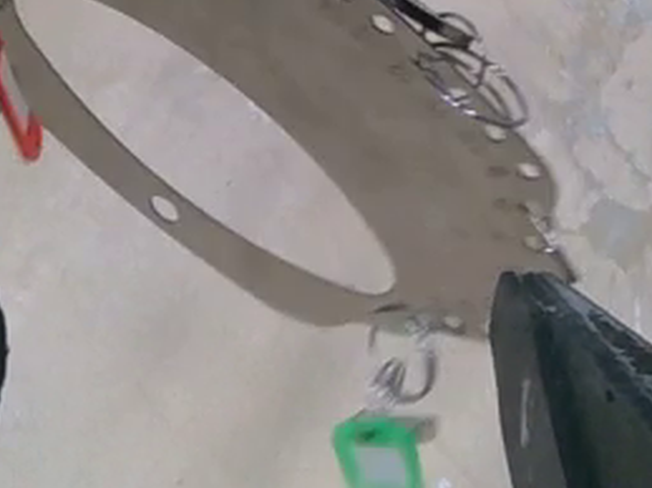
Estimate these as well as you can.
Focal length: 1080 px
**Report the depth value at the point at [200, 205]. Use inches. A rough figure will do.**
Roughly 17 in.

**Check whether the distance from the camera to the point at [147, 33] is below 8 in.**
No

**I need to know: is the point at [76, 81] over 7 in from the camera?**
Yes

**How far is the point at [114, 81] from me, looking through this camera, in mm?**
About 440 mm.

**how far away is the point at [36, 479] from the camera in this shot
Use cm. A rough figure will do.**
The point at [36, 479] sits about 39 cm away.

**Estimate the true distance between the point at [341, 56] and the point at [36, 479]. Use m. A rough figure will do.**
roughly 0.25 m

